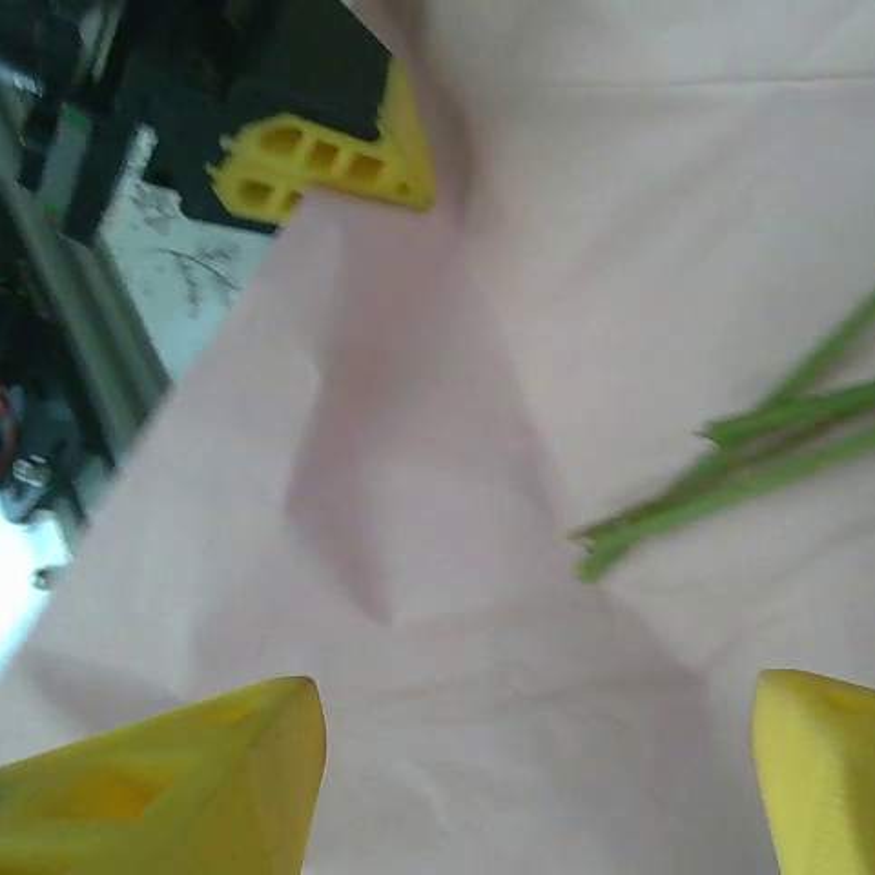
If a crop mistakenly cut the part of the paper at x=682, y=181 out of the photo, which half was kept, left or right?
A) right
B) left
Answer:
B
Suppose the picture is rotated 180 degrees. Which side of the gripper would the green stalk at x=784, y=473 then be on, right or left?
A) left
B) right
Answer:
A
